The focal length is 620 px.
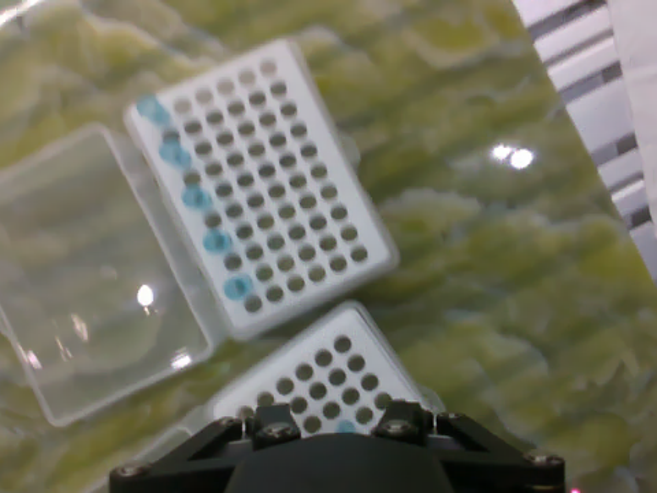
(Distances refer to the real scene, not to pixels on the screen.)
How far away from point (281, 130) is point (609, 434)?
241 mm

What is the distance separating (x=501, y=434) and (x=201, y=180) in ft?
0.683

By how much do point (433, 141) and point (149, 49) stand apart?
0.524 feet

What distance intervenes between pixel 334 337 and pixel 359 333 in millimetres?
11

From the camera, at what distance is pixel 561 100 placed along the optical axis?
0.338 meters

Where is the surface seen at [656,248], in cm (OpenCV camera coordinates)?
(18.2, 0.1, 34.0)

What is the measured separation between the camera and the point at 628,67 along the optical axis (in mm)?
340

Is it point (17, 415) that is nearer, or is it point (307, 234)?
point (307, 234)

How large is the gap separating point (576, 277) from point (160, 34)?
26.1 centimetres

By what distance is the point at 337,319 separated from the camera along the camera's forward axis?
28.1cm

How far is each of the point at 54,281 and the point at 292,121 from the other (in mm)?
156

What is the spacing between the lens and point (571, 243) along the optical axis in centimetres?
33.7

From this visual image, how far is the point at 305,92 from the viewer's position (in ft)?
0.912

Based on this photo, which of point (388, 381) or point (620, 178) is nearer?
point (388, 381)

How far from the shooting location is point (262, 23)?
1.098 feet

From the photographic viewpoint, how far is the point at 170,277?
331 millimetres

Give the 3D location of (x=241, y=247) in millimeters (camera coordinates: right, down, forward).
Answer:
(-39, 0, 277)

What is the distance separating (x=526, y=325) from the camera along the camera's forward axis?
336 millimetres

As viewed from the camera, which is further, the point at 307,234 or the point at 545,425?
the point at 545,425

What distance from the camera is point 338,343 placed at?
282mm

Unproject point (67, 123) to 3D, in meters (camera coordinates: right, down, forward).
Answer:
(-0.137, -0.065, 0.332)
